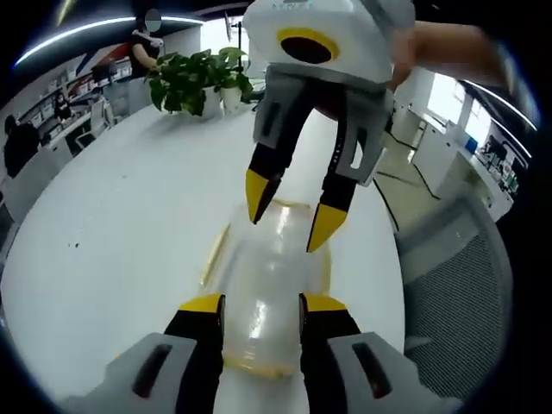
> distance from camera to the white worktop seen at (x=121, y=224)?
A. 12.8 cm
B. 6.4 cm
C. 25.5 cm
C
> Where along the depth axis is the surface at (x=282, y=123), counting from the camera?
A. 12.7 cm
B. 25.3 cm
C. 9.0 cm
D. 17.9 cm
A
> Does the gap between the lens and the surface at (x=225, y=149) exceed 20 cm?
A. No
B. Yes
B
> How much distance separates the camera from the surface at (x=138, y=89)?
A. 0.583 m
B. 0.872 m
B
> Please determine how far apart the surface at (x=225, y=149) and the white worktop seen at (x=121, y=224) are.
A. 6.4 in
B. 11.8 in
B
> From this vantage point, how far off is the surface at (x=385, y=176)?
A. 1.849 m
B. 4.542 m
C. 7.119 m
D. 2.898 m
A
